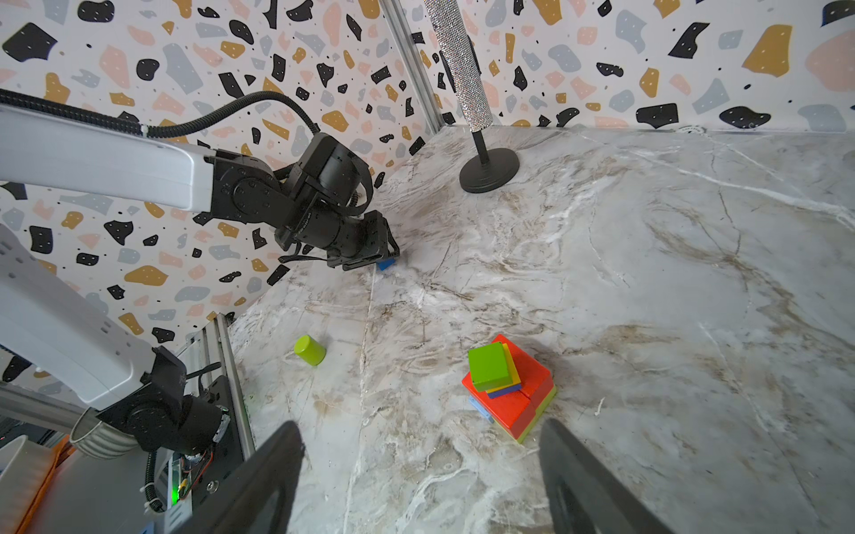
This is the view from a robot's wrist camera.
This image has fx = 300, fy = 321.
(1) I'm trying to figure out where the lime cylinder is compared to the tips of the gripper fingers. Can you give me x, y, z in metres? The axes follow the camera: x right, y up, z backward.
Solution: (-0.161, -0.070, -0.346)
